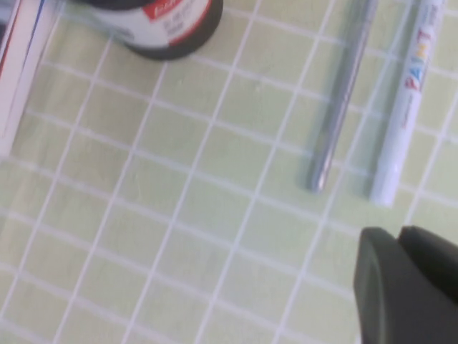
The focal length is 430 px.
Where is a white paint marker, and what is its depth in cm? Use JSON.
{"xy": [398, 137], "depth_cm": 27.1}
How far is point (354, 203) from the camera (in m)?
0.29
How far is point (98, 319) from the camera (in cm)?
31.4
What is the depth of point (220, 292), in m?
0.30
